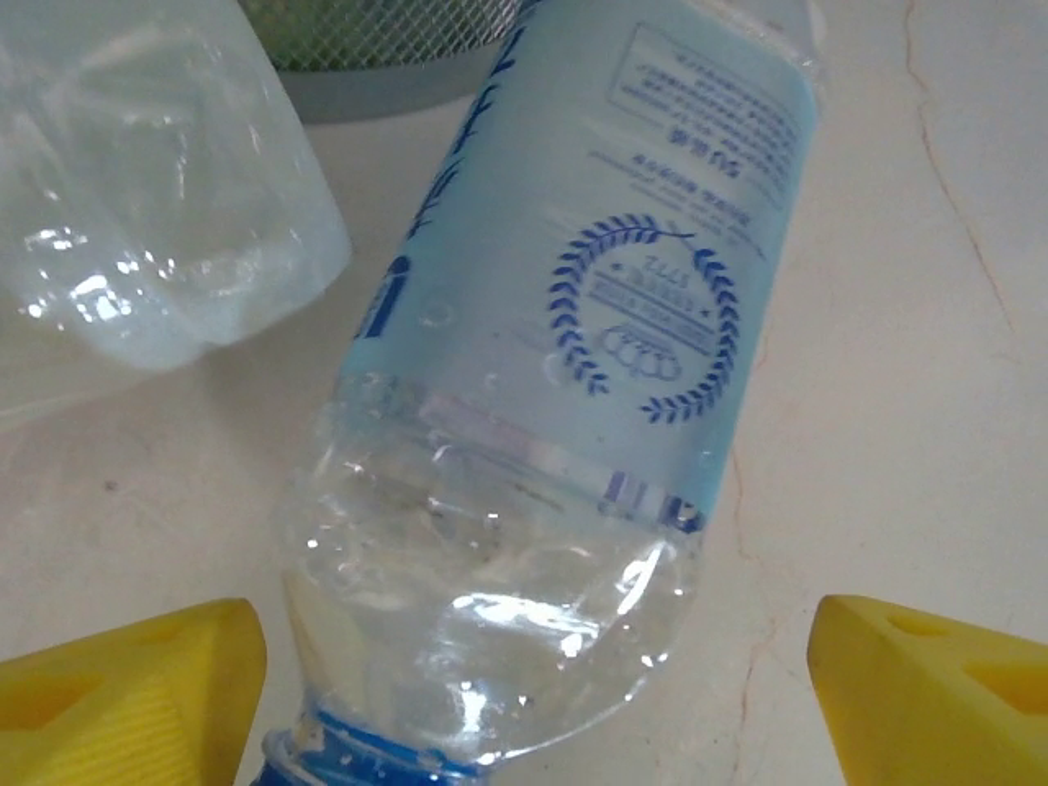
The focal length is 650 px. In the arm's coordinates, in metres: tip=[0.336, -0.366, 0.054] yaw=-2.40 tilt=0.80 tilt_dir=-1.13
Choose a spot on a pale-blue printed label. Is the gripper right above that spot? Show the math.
Pale-blue printed label: at (655, 279)
Spot straight below the gripper: (535, 631)
Gap right in the image ≈ 0.010 m
Gap up in the image ≈ 0.045 m
Image right, in the arm's axes = (cos(yaw), sin(yaw)) = (cos(-2.40), sin(-2.40)) = (-0.737, -0.675)
Image up, in the arm's axes = (-sin(yaw), cos(yaw)) = (0.675, -0.737)
Move = gap right × image right + gap up × image up = 0.010 × (-0.737, -0.675) + 0.045 × (0.675, -0.737) = (0.023, -0.040) m
Goal = tip + move = (0.336, -0.366) + (0.023, -0.040) = (0.359, -0.406) m
Length of the move = √(0.023² + (-0.040)²) = 0.046 m
Lined up (within 0.02 m)? 0.046 ≥ 0.02, so no
